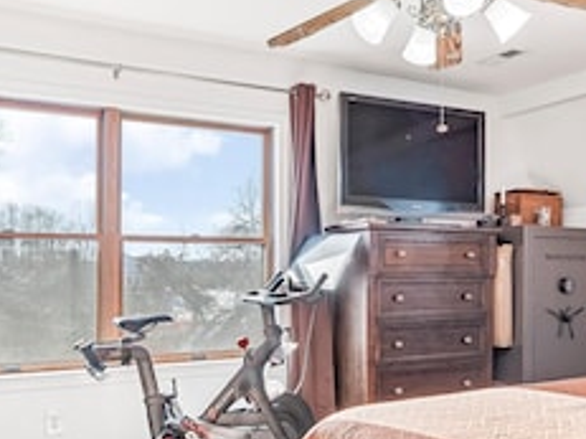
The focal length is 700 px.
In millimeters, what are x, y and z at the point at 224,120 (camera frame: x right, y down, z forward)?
(-401, -572, 4148)

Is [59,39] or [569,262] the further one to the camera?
[569,262]

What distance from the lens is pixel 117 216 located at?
387 cm

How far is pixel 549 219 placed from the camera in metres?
4.79

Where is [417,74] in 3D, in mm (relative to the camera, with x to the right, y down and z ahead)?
(831, -951, 4685)

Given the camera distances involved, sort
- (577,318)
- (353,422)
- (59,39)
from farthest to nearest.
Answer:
(577,318) > (59,39) > (353,422)

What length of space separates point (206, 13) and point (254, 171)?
3.46ft

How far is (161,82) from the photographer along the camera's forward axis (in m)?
3.95

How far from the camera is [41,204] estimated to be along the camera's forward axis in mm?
3703

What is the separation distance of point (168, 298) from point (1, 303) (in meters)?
0.89

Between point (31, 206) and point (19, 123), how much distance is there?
44 cm

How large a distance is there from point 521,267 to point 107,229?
2.50 meters

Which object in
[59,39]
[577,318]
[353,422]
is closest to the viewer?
[353,422]

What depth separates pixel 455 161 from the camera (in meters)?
4.66

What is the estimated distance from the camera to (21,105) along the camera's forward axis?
12.1 ft

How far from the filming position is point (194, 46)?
13.2 ft

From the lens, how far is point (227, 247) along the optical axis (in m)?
4.18

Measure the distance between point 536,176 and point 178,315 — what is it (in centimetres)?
283

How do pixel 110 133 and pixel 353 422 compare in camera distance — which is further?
pixel 110 133

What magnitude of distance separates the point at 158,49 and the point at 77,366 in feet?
5.86

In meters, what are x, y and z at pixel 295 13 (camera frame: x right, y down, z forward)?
(0.02, -1.02, 3.57)

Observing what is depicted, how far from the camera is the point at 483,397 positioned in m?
2.63
